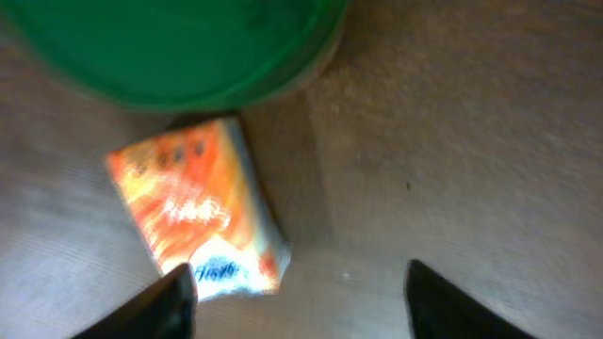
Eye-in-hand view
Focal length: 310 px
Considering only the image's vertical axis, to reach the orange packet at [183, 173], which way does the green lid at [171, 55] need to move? down
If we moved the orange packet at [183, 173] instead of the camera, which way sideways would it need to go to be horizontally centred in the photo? right
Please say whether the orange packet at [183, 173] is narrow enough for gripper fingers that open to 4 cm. no
